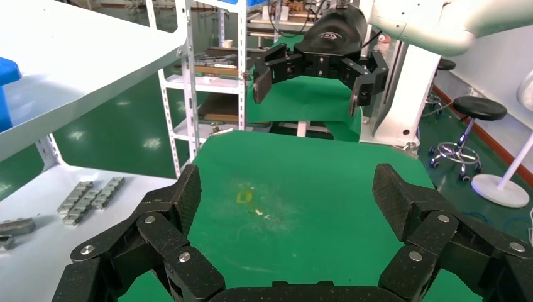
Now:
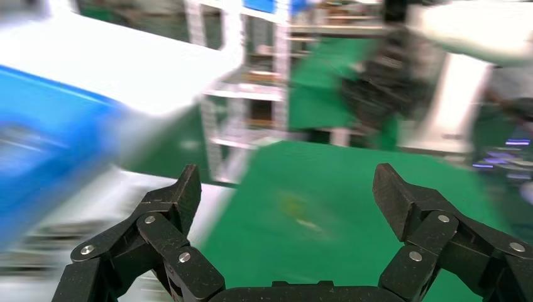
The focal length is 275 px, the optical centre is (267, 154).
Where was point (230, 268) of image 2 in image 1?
hidden
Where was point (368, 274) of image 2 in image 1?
[309, 256]
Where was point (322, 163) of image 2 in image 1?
[272, 150]
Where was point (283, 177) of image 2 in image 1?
[231, 164]
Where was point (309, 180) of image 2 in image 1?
[257, 166]
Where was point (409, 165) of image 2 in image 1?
[356, 151]
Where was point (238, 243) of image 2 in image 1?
hidden
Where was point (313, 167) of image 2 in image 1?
[262, 153]
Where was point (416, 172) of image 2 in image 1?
[362, 158]
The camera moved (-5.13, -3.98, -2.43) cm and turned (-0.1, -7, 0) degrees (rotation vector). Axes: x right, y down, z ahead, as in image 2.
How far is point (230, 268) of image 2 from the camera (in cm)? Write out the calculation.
In image 1: hidden, so can't triangulate
Depth ≈ 52.0 cm
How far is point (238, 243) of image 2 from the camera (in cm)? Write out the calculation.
In image 1: hidden, so can't triangulate
Depth ≈ 56.9 cm
